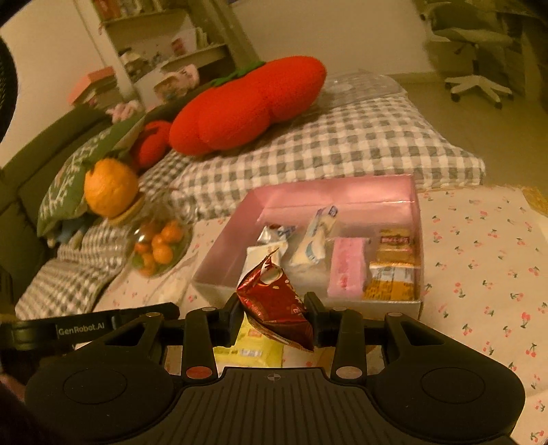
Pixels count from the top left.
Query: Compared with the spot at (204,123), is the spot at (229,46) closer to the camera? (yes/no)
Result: no
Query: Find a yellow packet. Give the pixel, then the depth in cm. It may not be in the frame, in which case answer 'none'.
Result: (255,349), 23.9 cm
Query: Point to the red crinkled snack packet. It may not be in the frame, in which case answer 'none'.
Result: (274,301)
